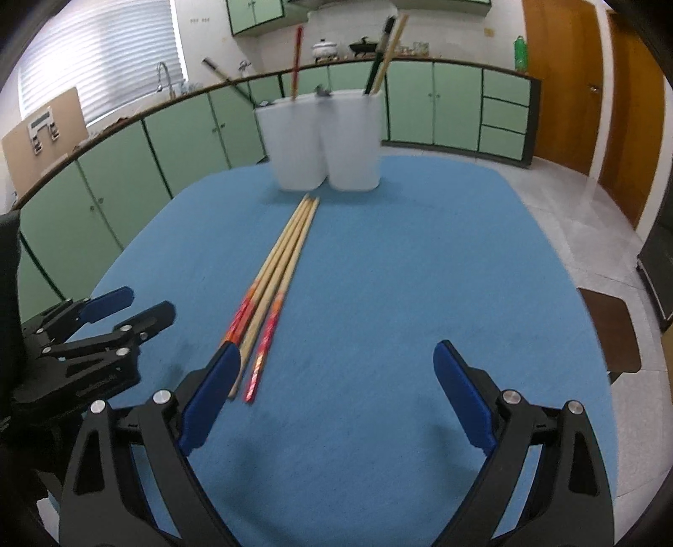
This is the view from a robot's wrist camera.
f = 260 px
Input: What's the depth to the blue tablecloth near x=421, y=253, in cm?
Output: About 21.6 centimeters.
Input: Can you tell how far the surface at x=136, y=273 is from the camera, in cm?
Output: I'd say 25.2 centimeters.
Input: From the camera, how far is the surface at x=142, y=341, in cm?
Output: Roughly 11.9 centimeters.
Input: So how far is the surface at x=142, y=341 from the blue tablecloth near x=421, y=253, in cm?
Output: It's about 22.1 centimeters.
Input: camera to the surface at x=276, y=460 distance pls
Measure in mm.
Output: Close to 113 millimeters.
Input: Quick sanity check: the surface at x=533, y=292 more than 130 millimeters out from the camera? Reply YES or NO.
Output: YES
